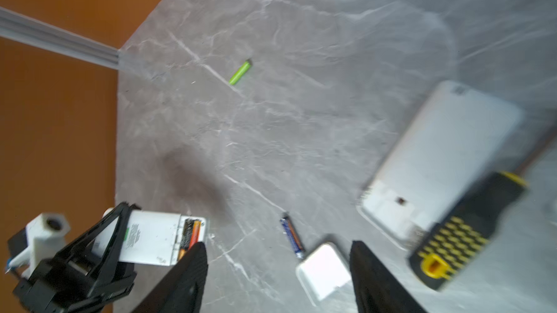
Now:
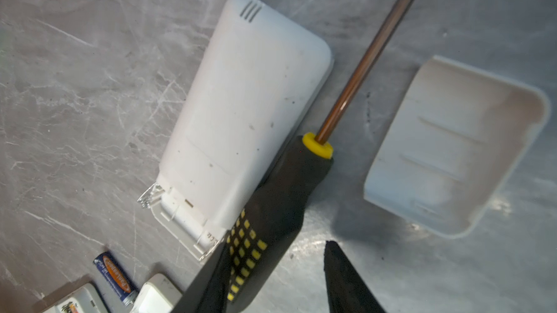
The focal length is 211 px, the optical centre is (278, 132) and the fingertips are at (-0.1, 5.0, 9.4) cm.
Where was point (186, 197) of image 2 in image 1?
[403, 197]
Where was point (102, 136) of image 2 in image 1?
[313, 140]
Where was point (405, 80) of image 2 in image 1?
out of view
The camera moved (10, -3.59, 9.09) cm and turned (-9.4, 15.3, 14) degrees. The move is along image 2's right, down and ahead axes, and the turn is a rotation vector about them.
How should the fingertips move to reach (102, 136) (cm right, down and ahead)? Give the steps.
Match in image 1: (313, 140)
Lens distortion: small
Corrected for the turn = (313, 140) rotated by (9.4, -15.3, -14) degrees = (253, 104)
Disparity in x = 253 - 102 = 151 px
Pixels from centre = 253 - 278 = -25 px
Depth = (focal length * move right - pixels from centre * move ahead) / disparity = (211 * 10 - (-25) * 9.09) / 151 = (2110 - (-227.25)) / 151 = 2337.25 / 151 = 15.5 cm
Right of the camera = (x - centre x) * depth / focal length = (102 - 278) * 15.5 / 211 = -12.9 cm
Down from the camera = (y - centre y) * depth / focal length = (136 - 132) * 15.5 / 211 = 0.3 cm
From the fingertips = (right, down, depth) - fingertips = (-12.9, 0.3, 15.5) - (-0.1, 5.0, 9.4) = (-12.8, -4.7, 6.1) cm
Would the fingertips close on that exact spot? no
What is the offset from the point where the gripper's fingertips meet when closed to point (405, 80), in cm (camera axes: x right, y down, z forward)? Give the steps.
Match in image 1: out of view, so can't triangulate
Depth: about 8.6 cm
Right of the camera: about 5.2 cm
Down from the camera: about -1.9 cm
From the fingertips = (right, down, depth) - fingertips = (5.2, -1.9, 8.6) - (-0.1, 5.0, 9.4) = (5.3, -6.9, -0.8) cm
Would the fingertips close on that exact spot? no
